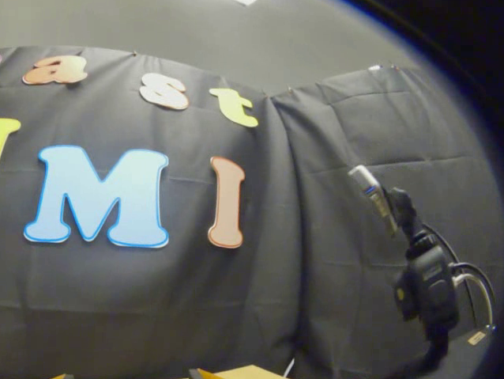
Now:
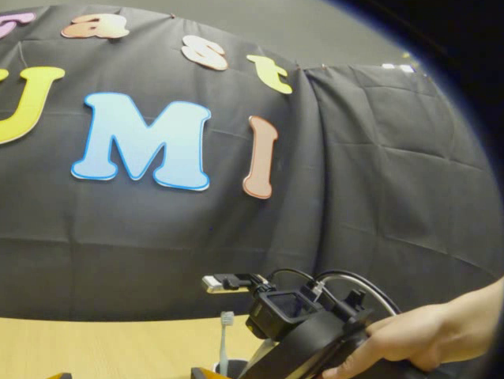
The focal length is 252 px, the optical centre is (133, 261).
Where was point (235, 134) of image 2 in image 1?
[197, 179]
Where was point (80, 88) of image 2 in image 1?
[36, 140]
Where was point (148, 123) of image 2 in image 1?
[101, 177]
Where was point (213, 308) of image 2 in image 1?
[183, 370]
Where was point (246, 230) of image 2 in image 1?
[217, 283]
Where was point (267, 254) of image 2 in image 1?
[244, 306]
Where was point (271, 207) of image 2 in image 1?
[243, 255]
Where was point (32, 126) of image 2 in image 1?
out of view
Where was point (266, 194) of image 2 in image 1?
[236, 242]
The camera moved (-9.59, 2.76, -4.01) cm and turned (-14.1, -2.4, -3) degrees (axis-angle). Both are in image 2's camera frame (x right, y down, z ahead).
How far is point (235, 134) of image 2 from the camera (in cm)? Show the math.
In image 1: (197, 179)
Lens distortion: too large to triangulate
Depth by eye ~ 78.2 cm
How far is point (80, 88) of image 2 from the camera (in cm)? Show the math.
In image 1: (36, 140)
Lens distortion: too large to triangulate
Depth by eye ~ 61.0 cm
